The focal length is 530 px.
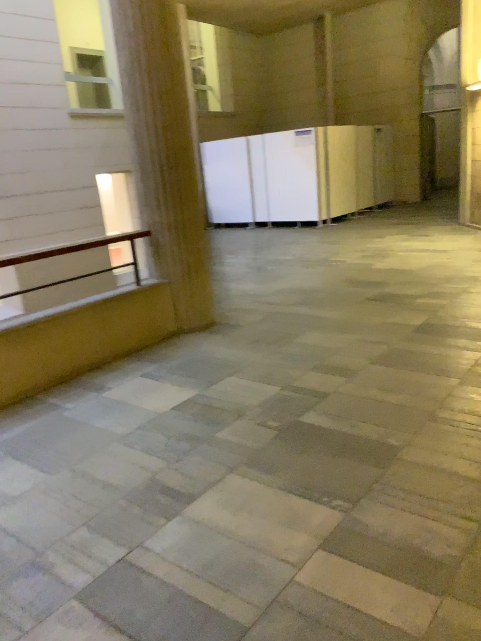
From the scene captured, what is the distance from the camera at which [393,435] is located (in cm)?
270

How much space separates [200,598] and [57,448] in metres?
1.42

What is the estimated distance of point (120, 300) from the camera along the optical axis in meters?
4.28

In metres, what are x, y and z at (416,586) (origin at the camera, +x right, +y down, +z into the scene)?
(0.58, 0.89, 1.75)

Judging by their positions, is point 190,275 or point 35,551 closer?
point 35,551

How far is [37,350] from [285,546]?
7.88 feet

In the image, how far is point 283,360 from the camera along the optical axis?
3.86 metres

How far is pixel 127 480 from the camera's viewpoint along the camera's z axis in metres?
2.52

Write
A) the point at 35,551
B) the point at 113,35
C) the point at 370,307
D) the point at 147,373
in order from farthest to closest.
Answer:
1. the point at 370,307
2. the point at 113,35
3. the point at 147,373
4. the point at 35,551

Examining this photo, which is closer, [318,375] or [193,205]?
[318,375]

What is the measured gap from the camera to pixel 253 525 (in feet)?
6.98

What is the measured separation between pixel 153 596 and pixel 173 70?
3783 mm

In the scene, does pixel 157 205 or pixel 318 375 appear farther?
pixel 157 205

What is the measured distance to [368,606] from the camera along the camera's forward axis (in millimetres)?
1695

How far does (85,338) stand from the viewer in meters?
4.03

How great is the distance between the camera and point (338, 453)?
2.59 metres

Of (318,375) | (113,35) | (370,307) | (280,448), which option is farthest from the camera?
(370,307)

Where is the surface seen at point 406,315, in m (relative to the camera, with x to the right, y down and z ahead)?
(1.43, 0.02, 4.58)

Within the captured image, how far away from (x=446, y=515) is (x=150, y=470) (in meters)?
1.34

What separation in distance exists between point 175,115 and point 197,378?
2.14m

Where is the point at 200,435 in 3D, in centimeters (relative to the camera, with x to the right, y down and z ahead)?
(-21, 66, 289)

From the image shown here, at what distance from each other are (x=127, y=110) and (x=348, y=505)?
139 inches

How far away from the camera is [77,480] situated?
256 cm
